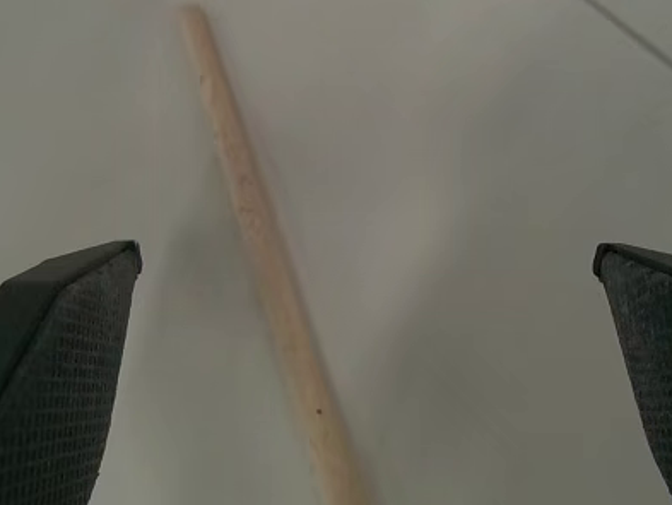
From the viewpoint of this photo, pixel 334,98 is 138 mm away.
The camera sees pixel 342,435 at a depth of 124 mm.
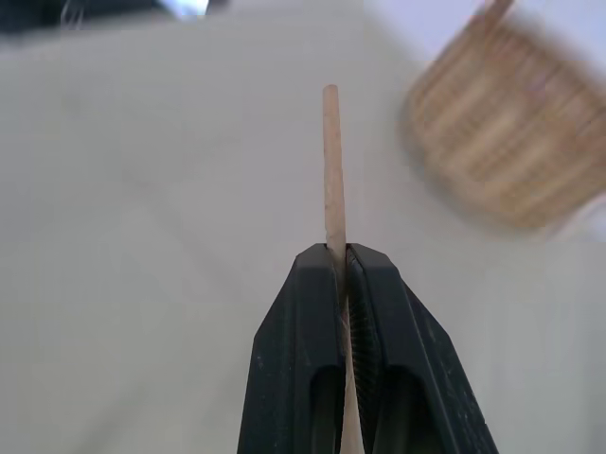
From the viewpoint of this photo, pixel 553,163 is 308 mm away.
The camera sees pixel 550,224 at a depth of 327 mm.
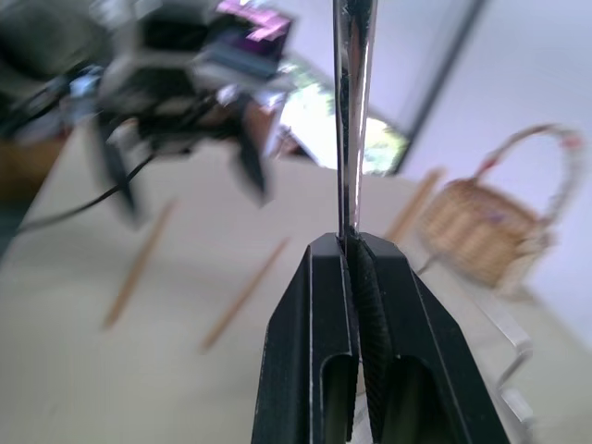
From the viewpoint of this photo, pixel 49,15 is 267 mm away.
The camera sees pixel 176,72 at a depth of 227 mm.
